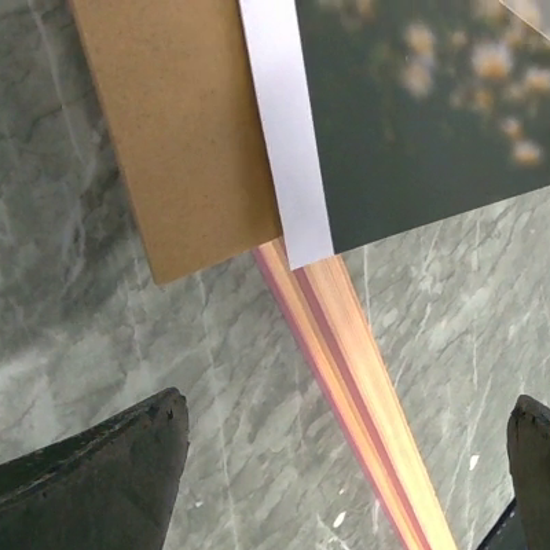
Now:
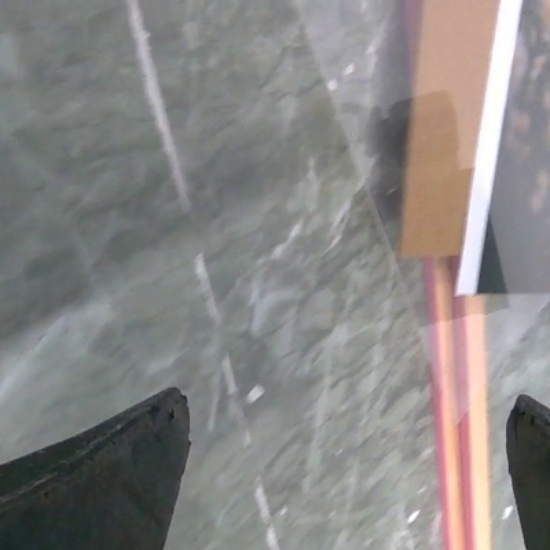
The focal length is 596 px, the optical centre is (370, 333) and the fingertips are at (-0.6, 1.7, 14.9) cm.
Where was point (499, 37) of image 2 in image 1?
out of view
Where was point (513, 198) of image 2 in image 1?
[361, 109]
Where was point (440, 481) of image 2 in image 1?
[366, 471]
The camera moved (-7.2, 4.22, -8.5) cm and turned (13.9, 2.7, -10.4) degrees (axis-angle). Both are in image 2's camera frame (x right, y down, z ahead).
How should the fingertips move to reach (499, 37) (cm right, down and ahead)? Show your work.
Same point in image 1: out of view, so can't triangulate
Depth ≈ 24.8 cm
Right of the camera = (x − centre x) × depth ÷ focal length = (499 − 370) × 24.8 ÷ 596 = 5.4 cm
Down from the camera = (y − centre y) × depth ÷ focal length = (37 − 333) × 24.8 ÷ 596 = -12.3 cm
Offset = (right, down, depth) − fingertips = (5.4, -12.3, 24.8) − (-0.6, 1.7, 14.9) = (6.0, -14.0, 9.9) cm
Between the fingers? no
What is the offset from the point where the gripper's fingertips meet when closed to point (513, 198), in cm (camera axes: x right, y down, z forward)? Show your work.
Same point in image 1: (361, 109)
Lens distortion: small
Without the rotation = (361, 109) rotated by (-13.9, -2.7, 10.4) degrees = (360, 262)
Disparity in x = 360 − 513 = -153 px
Pixels from centre = 360 − 370 = -10 px
Depth = (focal length × move right − pixels from centre × move ahead) ÷ disparity = (596 × (-7.2) − (-10) × (-8.5)) ÷ (-153) = (-4291.2 − 85) ÷ (-153) = -4376.2 ÷ (-153) = 28.6 cm
Right of the camera = (x − centre x) × depth ÷ focal length = (513 − 370) × 28.6 ÷ 596 = 6.9 cm
Down from the camera = (y − centre y) × depth ÷ focal length = (198 − 333) × 28.6 ÷ 596 = -6.5 cm
Offset = (right, down, depth) − fingertips = (6.9, -6.5, 28.6) − (-0.6, 1.7, 14.9) = (7.5, -8.2, 13.7) cm
Between the fingers? no
